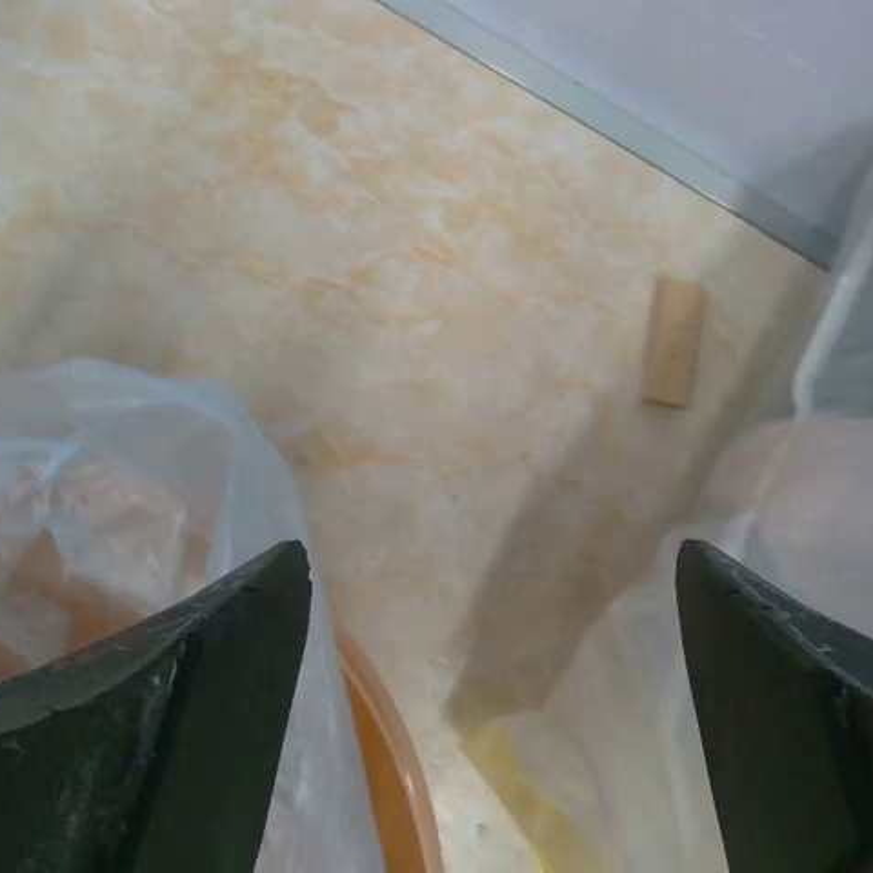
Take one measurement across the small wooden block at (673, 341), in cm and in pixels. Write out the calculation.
True span ≈ 8.1 cm
Endpoints: (664, 406), (682, 279)
Span in pixels = √((682 - 664)² + (406 - 279)²) = 128 px
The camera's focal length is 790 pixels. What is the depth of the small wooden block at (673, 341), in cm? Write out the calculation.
Depth = focal length · true span / span in pixels = 790 · 8.1 / 128 = 50.0 cm
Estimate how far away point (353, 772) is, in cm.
18.2
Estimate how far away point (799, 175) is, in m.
0.494
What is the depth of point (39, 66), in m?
0.421
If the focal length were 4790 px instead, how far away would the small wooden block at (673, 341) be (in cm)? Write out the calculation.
Depth = focal length · true span / span in pixels = 4790 · 8.1 / 128 = 303.1 cm
